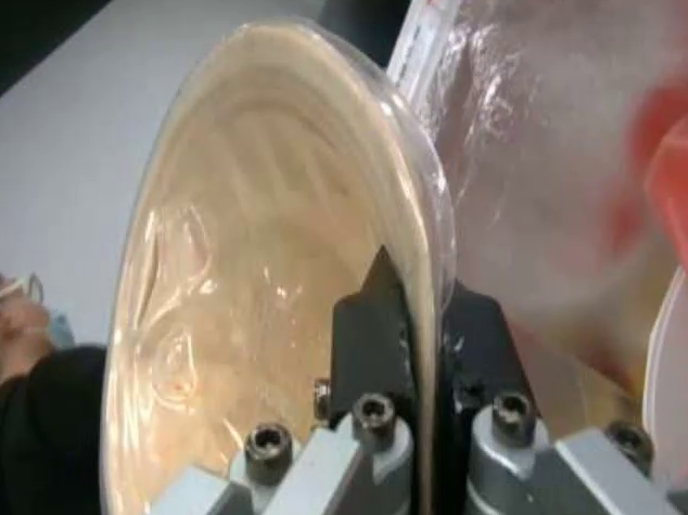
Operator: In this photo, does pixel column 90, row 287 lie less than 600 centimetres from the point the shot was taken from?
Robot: Yes
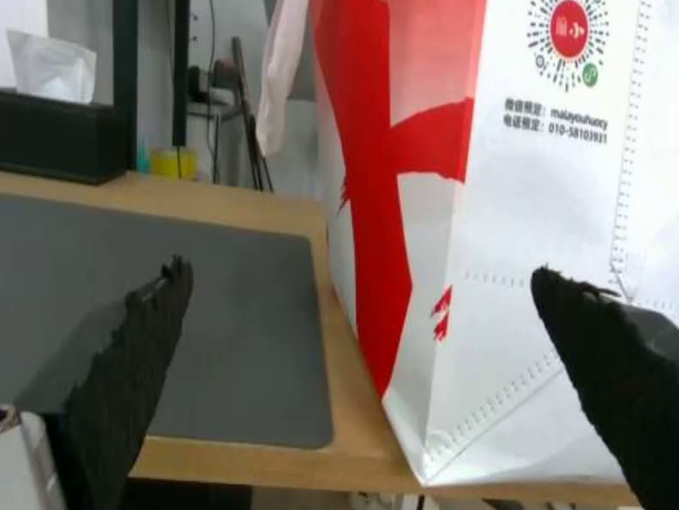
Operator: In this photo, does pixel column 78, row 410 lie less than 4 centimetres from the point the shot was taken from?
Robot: No
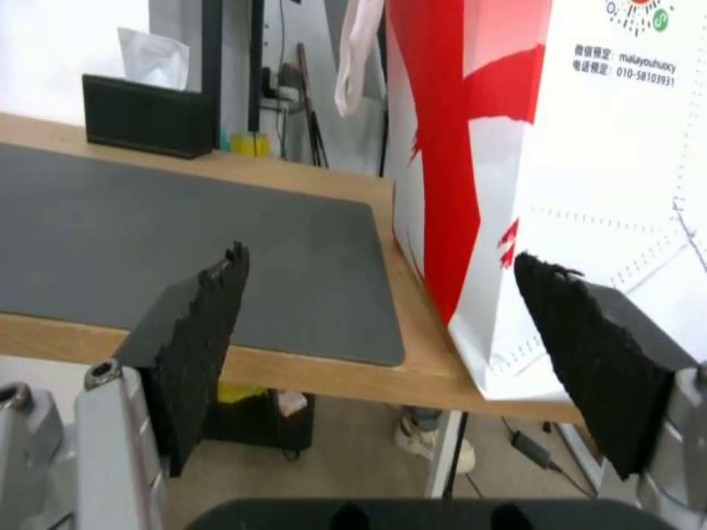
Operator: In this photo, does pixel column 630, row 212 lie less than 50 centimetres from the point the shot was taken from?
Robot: Yes
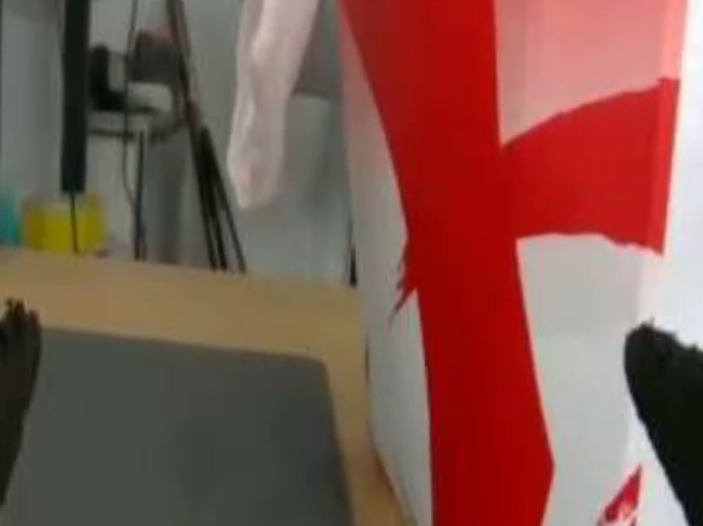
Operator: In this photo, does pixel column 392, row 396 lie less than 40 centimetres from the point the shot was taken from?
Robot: Yes
